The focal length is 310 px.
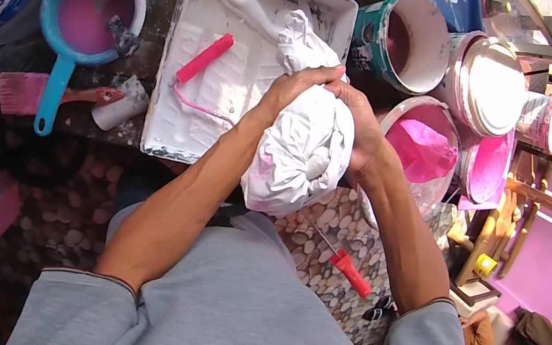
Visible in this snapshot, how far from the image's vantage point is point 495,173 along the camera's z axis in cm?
60.6

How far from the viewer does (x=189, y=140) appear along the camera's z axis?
1.555ft

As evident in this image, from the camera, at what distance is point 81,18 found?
0.321 metres

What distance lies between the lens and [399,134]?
51.7 centimetres

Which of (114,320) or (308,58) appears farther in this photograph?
(308,58)

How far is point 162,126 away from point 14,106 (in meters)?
0.244

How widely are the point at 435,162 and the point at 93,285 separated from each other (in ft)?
1.603

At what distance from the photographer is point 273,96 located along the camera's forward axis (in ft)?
1.031

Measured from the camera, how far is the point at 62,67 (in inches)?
11.89

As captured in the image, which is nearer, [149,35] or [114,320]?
[114,320]

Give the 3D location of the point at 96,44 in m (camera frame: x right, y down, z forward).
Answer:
(-0.246, -0.176, 0.346)

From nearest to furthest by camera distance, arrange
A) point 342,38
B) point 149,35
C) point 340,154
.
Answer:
point 340,154 → point 149,35 → point 342,38

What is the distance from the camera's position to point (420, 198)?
1.907ft

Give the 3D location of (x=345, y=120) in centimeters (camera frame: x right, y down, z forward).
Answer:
(7.3, -5.2, 31.1)

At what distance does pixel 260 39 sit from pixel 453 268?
2.341 meters

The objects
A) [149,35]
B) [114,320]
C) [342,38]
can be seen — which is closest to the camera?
[114,320]

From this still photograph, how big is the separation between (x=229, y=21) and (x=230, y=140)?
255 millimetres

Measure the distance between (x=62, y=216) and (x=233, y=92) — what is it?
1188mm

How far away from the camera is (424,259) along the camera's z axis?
32.1 cm

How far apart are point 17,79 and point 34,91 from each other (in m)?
0.037

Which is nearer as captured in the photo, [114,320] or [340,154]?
[114,320]

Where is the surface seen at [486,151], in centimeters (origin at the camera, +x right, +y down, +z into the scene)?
(53.7, -3.0, 63.9)

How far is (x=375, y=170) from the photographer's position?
0.333 m
